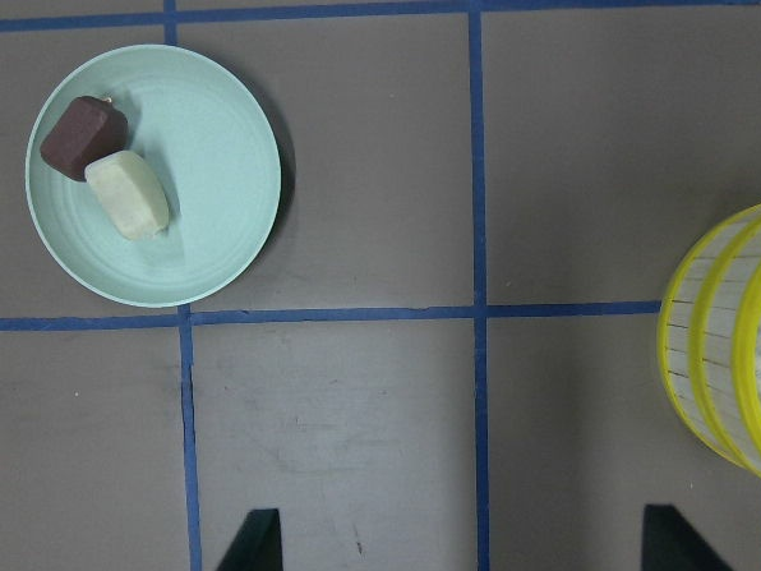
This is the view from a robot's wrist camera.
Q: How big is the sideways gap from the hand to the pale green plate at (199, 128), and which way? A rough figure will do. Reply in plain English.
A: Close to 18 cm left.
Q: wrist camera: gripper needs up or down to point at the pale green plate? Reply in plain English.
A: Up, in its own frame.
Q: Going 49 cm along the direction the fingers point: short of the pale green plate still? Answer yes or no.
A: no
